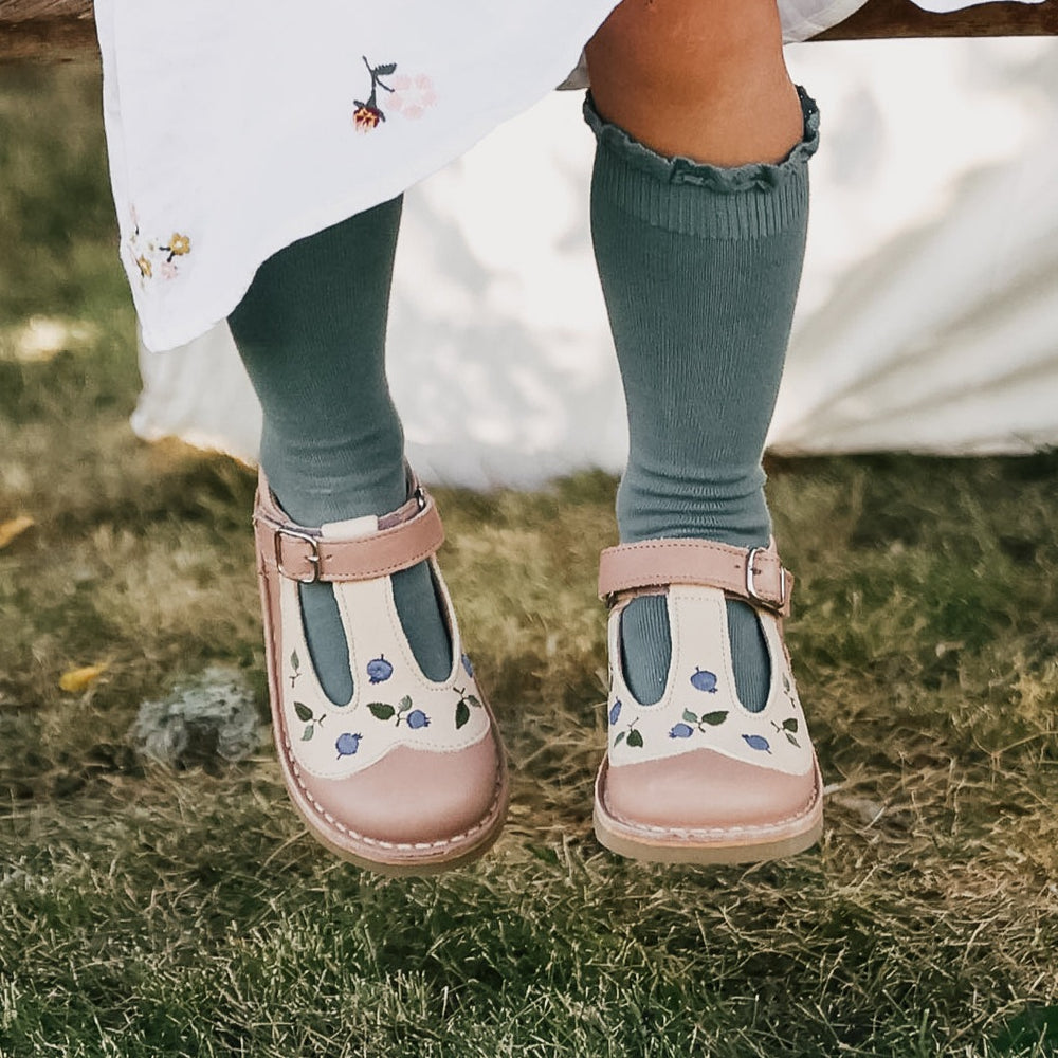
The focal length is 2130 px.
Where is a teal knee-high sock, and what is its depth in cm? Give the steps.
Position in the image: (695, 356)
Opposite edges: (657, 698), (699, 165)
Span in the image = √((699 - 657)² + (698 - 165)²) = 535 px
Real span ≈ 17.4 cm
Distance = focal length · real span / span in the image = 2130 · 17.4 / 535 = 69.3 cm
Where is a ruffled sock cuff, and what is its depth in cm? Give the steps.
Position in the image: (690, 178)
Opposite edges: (595, 174), (806, 193)
Span in the image = √((806 - 595)² + (193 - 174)²) = 212 px
Real span ≈ 6.7 cm
Distance = focal length · real span / span in the image = 2130 · 6.7 / 212 = 67.3 cm
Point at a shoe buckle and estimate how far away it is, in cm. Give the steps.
Position in the image: (753, 582)
Opposite edges: (749, 549), (779, 610)
Span in the image = √((779 - 749)² + (610 - 549)²) = 68 px
Real span ≈ 2.3 cm
Distance = focal length · real span / span in the image = 2130 · 2.3 / 68 = 72.0 cm
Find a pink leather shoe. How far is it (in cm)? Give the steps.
Position in the image: (394, 715)
Opposite edges: (263, 477), (432, 871)
Span in the image = √((432 - 263)² + (871 - 477)²) = 429 px
Real span ≈ 14.9 cm
Distance = focal length · real span / span in the image = 2130 · 14.9 / 429 = 74.0 cm
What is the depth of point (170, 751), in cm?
85.8
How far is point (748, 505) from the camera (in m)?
0.731
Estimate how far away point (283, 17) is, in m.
0.612
